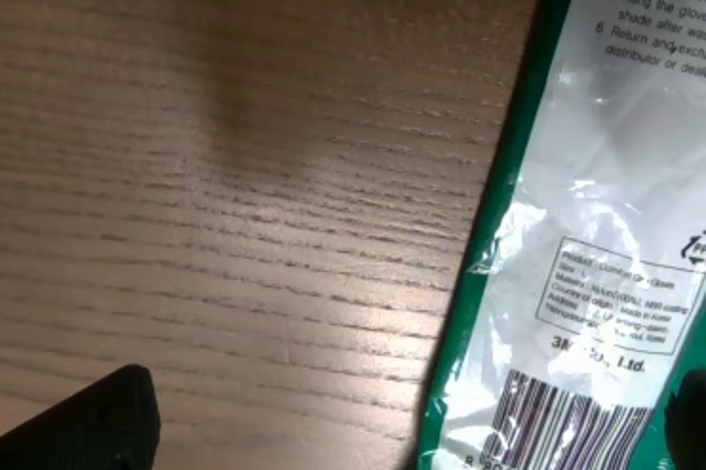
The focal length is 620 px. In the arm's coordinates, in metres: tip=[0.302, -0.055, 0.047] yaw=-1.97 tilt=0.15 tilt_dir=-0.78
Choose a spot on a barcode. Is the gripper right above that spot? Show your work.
Barcode: at (564, 438)
Where the gripper would land: (393, 248)
Offset right in the picture ≈ 0.042 m
Offset up in the picture ≈ -0.045 m
Picture right, in the arm's axes = (cos(yaw), sin(yaw)) = (cos(-1.97), sin(-1.97)) = (-0.389, -0.921)
Picture up, in the arm's axes = (-sin(yaw), cos(yaw)) = (0.921, -0.389)
Move = offset right × picture right + offset up × picture up = 0.042 × (-0.389, -0.921) + (-0.045) × (0.921, -0.389) = (-0.058, -0.021) m
Target = tip + move = (0.302, -0.055) + (-0.058, -0.021) = (0.244, -0.076) m
Length of the move = √((-0.058)² + (-0.021)²) = 0.062 m
Lined up (within 0.02 m)? 0.062 ≥ 0.02, so no
